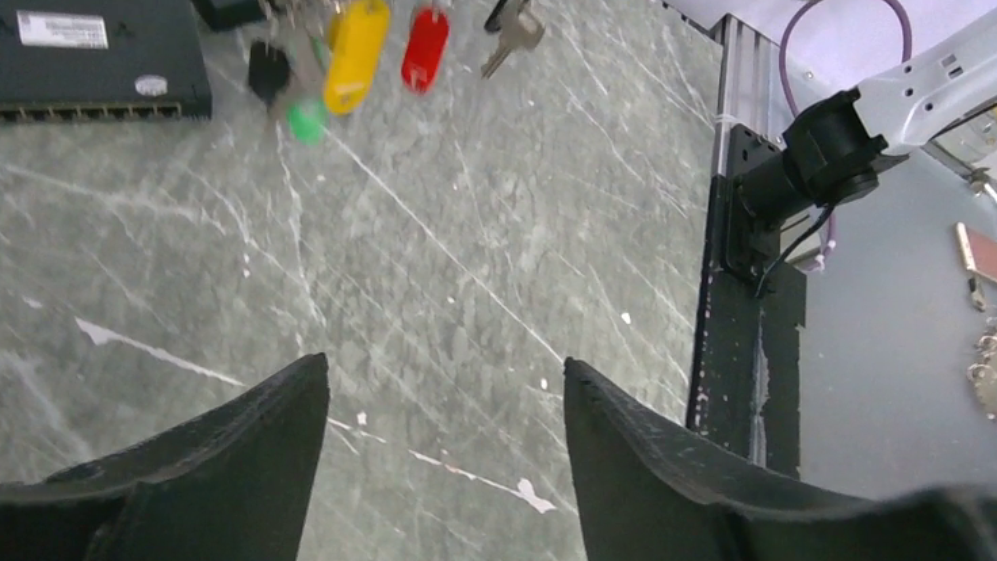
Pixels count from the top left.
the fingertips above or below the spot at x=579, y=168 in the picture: below
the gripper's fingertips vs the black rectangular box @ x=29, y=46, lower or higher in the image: lower
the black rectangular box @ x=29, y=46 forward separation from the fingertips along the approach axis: 0.261 metres
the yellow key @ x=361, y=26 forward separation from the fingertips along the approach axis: 0.125 metres
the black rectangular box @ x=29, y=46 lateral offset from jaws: 0.266 metres to the left
